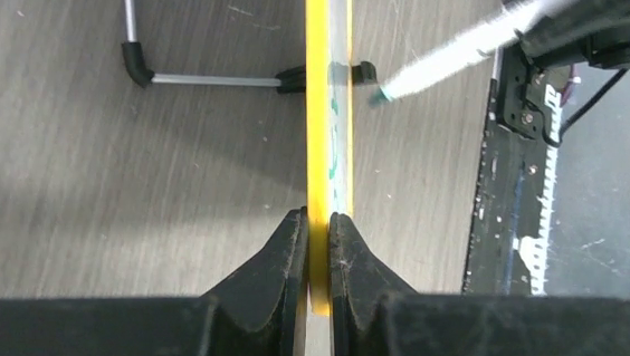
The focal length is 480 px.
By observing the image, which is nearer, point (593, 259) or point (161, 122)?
point (161, 122)

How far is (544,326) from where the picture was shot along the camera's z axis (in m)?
0.033

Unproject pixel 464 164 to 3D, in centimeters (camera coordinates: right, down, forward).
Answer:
(13.9, -1.3, 44.5)

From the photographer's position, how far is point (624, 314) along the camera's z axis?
3.3 cm

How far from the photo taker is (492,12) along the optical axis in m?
0.478

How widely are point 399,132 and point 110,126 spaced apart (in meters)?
0.225

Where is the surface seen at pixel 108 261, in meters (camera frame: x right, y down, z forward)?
(-0.112, 0.046, 0.265)

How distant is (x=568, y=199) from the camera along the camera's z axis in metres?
0.548

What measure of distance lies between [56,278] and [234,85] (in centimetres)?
15.0

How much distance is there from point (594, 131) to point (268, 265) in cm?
61.5

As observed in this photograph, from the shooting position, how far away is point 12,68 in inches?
9.47

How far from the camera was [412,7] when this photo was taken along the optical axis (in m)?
0.410

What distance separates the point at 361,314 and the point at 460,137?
15.61 inches

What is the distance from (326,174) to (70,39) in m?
0.194

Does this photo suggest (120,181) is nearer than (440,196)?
Yes

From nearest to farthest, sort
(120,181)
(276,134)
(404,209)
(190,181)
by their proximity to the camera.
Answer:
1. (120,181)
2. (190,181)
3. (276,134)
4. (404,209)

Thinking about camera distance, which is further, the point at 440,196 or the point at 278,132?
the point at 440,196

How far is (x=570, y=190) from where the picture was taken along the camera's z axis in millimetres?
554

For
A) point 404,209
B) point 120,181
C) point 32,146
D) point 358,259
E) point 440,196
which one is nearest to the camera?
point 358,259

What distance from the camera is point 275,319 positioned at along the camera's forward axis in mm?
78

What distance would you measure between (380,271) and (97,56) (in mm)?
229

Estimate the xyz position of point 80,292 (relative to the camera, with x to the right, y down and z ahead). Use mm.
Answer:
(-123, 61, 258)

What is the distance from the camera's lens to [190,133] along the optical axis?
29.4 centimetres
